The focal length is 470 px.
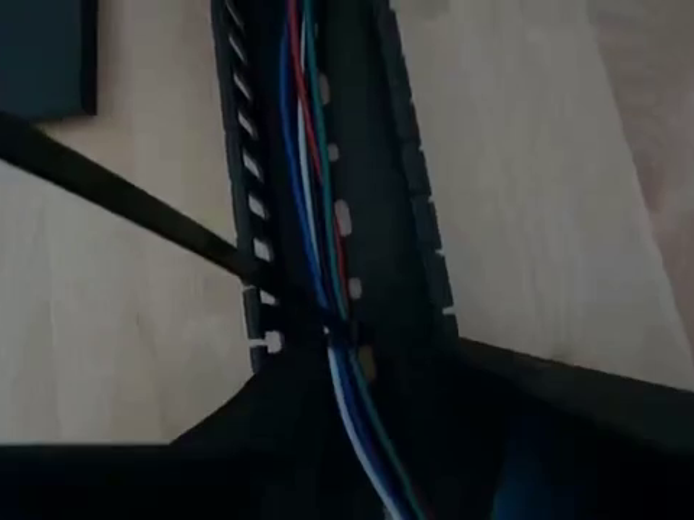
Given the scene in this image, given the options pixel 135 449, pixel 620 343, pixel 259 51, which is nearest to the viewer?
pixel 135 449

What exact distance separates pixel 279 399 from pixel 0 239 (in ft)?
0.588

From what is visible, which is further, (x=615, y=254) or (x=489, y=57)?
(x=489, y=57)

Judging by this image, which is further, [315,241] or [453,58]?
[453,58]

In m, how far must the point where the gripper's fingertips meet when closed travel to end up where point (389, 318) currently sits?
0.031

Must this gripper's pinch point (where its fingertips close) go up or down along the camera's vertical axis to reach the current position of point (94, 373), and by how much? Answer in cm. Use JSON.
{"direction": "down", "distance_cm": 2.2}

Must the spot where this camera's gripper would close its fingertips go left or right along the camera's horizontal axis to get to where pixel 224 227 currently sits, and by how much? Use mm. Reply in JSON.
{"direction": "left", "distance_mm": 49}

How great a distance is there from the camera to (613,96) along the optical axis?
151 mm

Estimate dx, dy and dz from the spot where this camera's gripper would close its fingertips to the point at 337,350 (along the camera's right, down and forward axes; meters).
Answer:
(-0.007, 0.005, 0.021)

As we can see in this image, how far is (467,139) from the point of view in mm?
157

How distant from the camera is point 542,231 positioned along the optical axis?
145 millimetres

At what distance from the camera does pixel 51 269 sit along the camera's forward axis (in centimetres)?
17.9

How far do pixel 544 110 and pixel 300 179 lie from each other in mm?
82

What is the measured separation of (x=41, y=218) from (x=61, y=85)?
0.055m

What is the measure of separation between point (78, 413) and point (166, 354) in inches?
1.65

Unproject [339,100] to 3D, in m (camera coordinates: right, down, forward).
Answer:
(-0.003, -0.052, 0.154)

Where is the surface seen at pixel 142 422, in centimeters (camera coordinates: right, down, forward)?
(-7.3, 5.8, 16.3)

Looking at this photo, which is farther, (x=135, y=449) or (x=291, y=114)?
(x=291, y=114)

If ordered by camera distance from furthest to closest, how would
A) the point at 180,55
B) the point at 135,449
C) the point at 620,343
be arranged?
the point at 180,55 → the point at 620,343 → the point at 135,449

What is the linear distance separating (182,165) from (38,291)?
7.7 cm

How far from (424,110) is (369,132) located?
0.024 m

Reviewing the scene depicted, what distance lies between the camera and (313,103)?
15.0 cm

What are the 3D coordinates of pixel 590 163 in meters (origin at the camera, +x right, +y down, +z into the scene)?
(0.075, -0.030, 0.148)

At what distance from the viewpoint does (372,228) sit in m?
0.146

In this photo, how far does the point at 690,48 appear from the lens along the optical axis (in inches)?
5.87

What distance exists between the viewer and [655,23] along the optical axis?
15.2 centimetres

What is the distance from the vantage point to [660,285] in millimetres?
135
